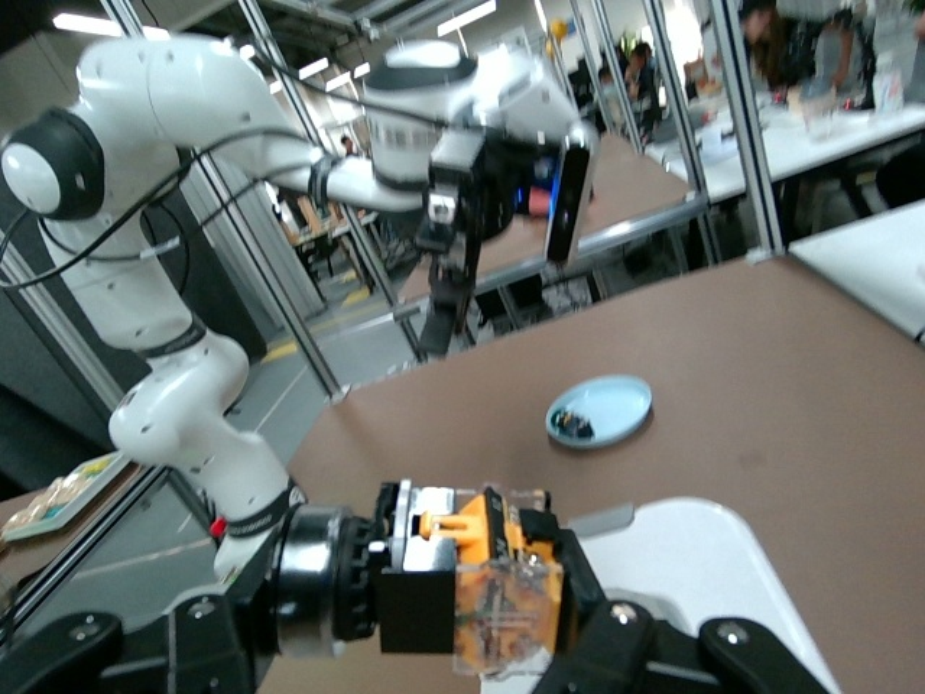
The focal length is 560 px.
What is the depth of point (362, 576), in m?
0.13
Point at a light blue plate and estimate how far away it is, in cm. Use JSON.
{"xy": [614, 404], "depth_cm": 95.8}
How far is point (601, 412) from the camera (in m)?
0.95
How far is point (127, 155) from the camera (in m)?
0.60
